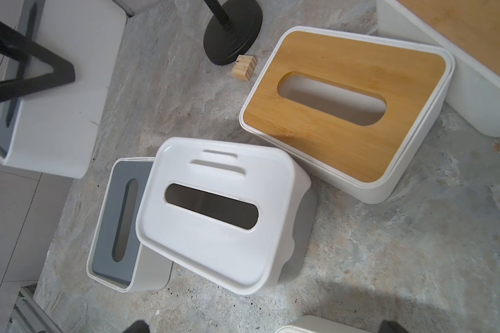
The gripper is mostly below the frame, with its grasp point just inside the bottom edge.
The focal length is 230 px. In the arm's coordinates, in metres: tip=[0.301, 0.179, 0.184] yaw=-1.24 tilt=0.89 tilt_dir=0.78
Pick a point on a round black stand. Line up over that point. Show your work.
Round black stand: pixel (233, 27)
Where the gripper would land: (345, 300)
Error right in the image ≈ -0.139 m
Error up in the image ≈ 0.398 m
Image right, in the arm's axes = (cos(yaw), sin(yaw)) = (cos(-1.24), sin(-1.24)) = (0.325, -0.946)
Image up, in the arm's axes = (-sin(yaw), cos(yaw)) = (0.946, 0.325)
Move = error right × image right + error up × image up = -0.139 × (0.325, -0.946) + 0.398 × (0.946, 0.325) = (0.331, 0.261) m
Target = tip + move = (0.301, 0.179) + (0.331, 0.261) = (0.632, 0.440) m
Length of the move = √(0.331² + 0.261²) = 0.422 m
Lined up before the move (within 0.02 m)? 0.422 ≥ 0.02, so no
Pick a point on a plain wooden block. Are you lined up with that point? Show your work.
Plain wooden block: pixel (245, 63)
Where the gripper would land: (345, 300)
Error right in the image ≈ -0.114 m
Error up in the image ≈ 0.316 m
Image right, in the arm's axes = (cos(yaw), sin(yaw)) = (cos(-1.24), sin(-1.24)) = (0.325, -0.946)
Image up, in the arm's axes = (-sin(yaw), cos(yaw)) = (0.946, 0.325)
Move = error right × image right + error up × image up = -0.114 × (0.325, -0.946) + 0.316 × (0.946, 0.325) = (0.262, 0.211) m
Target = tip + move = (0.301, 0.179) + (0.262, 0.211) = (0.563, 0.390) m
Length of the move = √(0.262² + 0.211²) = 0.336 m
Lined up (within 0.02 m)? 0.336 ≥ 0.02, so no
